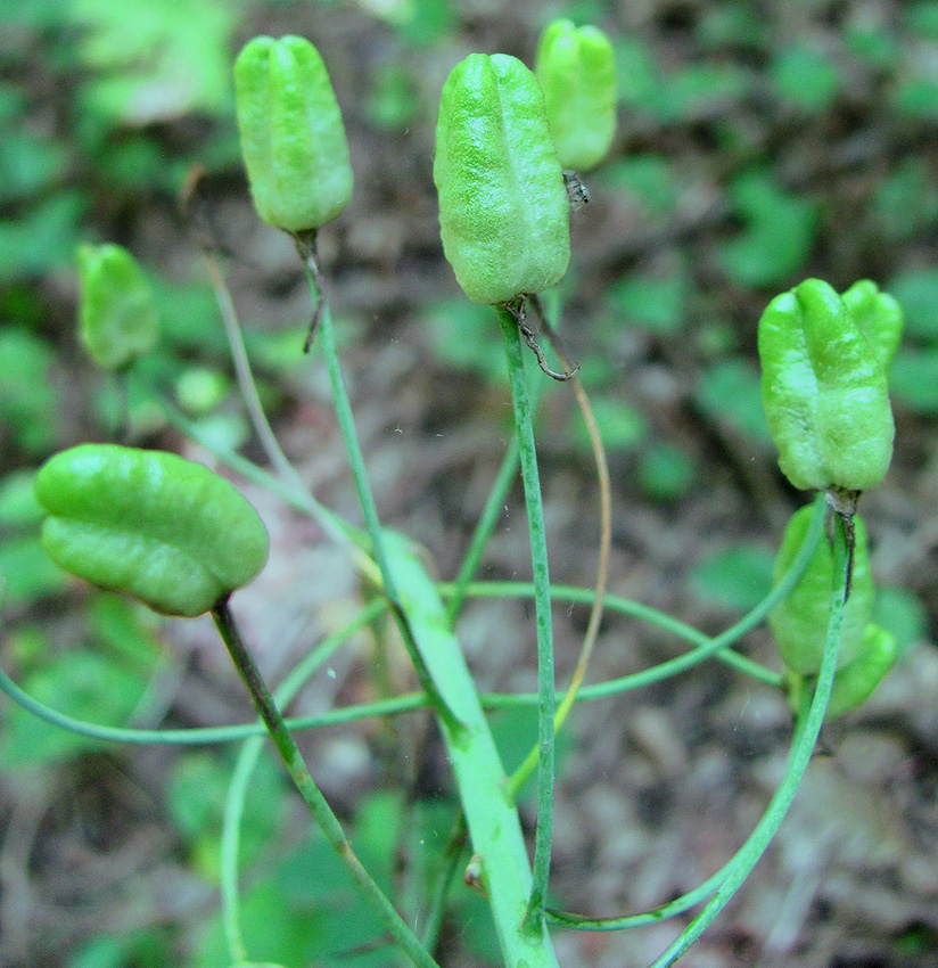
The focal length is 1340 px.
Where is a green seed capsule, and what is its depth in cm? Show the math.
Location: (500, 181)
Edge pixels: (482, 54), (513, 297)
Apparent size = sqrt((513 - 482)**2 + (297 - 54)**2) = 245 px
True size ~ 3.9 cm
Depth = focal length * true size / apparent size = 1340 * 3.9 / 245 = 21.3 cm
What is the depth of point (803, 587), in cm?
25.9
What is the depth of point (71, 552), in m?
0.221
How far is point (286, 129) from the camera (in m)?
0.262
